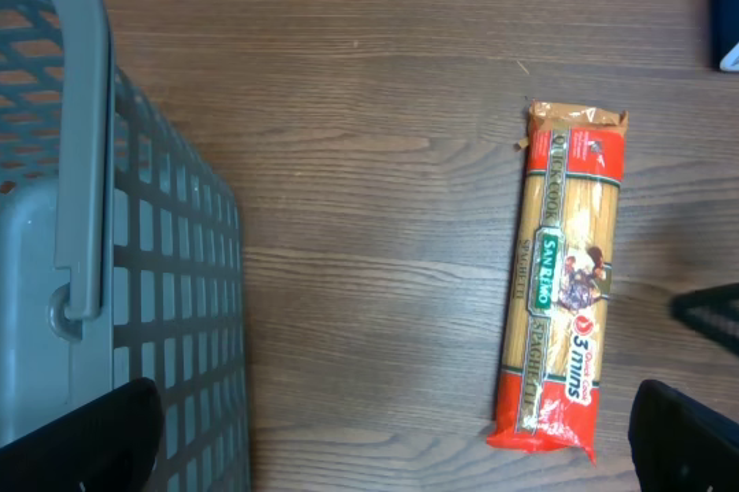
### Lateral offset, tool tip to the grey basket at column 96, row 232?
A. 11.0cm left
B. 11.0cm right
A.

### What up/down adjustment of the end effector, in its own frame, centers it on the grey basket at column 96, row 232?
0.4cm up

### What's the approach distance from the fingertips to the grey basket at column 96, row 232?
A. 13.5cm
B. 22.7cm
C. 4.8cm
D. 8.0cm
D.

